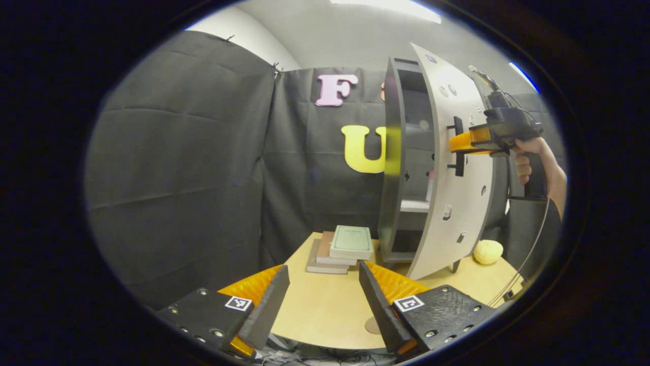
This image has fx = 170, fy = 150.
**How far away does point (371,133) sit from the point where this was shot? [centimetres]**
Approximately 74.7 cm.

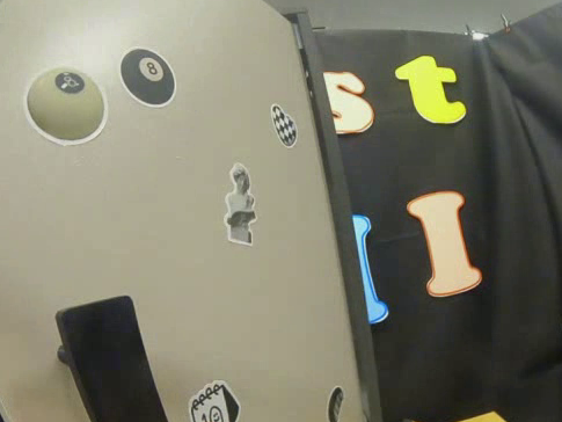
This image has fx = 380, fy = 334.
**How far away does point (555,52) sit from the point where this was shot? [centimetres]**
Approximately 79.1 cm.

